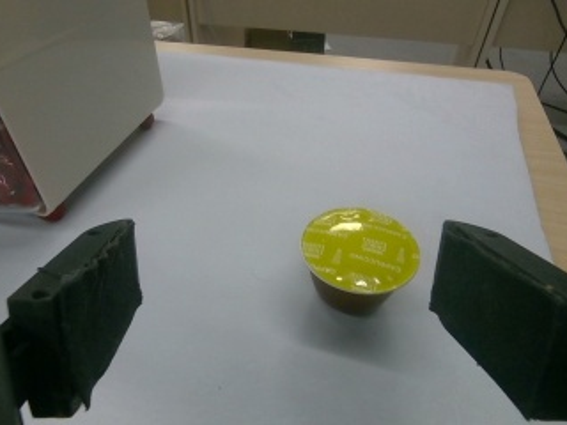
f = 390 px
will need to grip the yellow-green foil lid seen at (x=360, y=259), how wide is it
I need it in cm.
5.1 centimeters.
